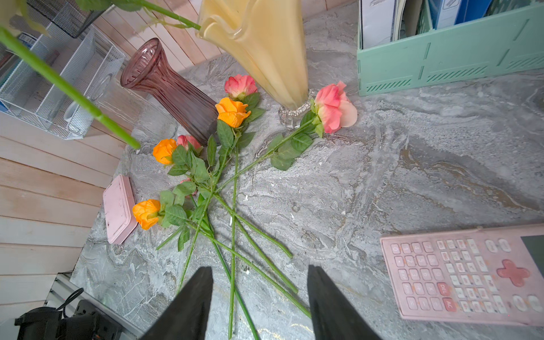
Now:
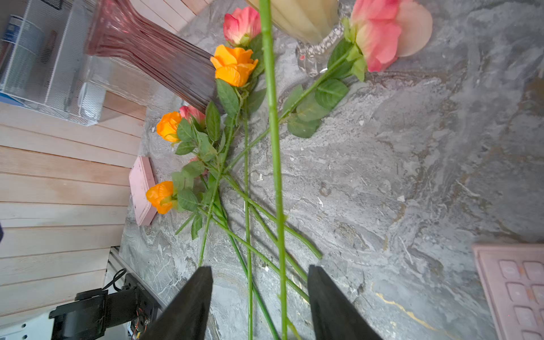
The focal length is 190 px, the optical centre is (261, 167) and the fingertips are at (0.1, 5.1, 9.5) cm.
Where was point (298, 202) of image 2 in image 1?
[275, 217]
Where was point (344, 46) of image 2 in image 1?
[311, 115]
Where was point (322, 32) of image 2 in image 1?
[298, 105]
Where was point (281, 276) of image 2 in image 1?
[262, 276]
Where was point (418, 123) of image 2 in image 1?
[352, 167]
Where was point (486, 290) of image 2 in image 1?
[387, 265]
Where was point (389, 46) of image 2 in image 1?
[335, 120]
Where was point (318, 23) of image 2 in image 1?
[296, 99]
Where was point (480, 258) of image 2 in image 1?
[383, 245]
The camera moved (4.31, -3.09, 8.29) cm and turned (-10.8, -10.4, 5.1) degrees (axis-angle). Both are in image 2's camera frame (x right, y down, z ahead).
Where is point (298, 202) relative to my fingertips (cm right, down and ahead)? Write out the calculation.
Same point in image 1: (275, 217)
Lens distortion: small, but non-square pixels can throw off triangulation
Depth: about 25.7 cm
Right of the camera: about 5.0 cm
Down from the camera: about 4.4 cm
From the fingertips = (right, down, depth) - fingertips = (5.0, 4.4, 25.7) - (0.1, 5.1, 9.5) = (4.9, -0.7, 16.2) cm
Between the fingers? no
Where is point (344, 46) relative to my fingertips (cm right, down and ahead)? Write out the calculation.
Same point in image 1: (311, 115)
Lens distortion: small, but non-square pixels can throw off triangulation
Depth: about 22.2 cm
Right of the camera: about 9.8 cm
Down from the camera: about -13.2 cm
From the fingertips = (right, down, depth) - fingertips = (9.8, -13.2, 22.2) - (0.1, 5.1, 9.5) = (9.7, -18.3, 12.7) cm
Between the fingers? no
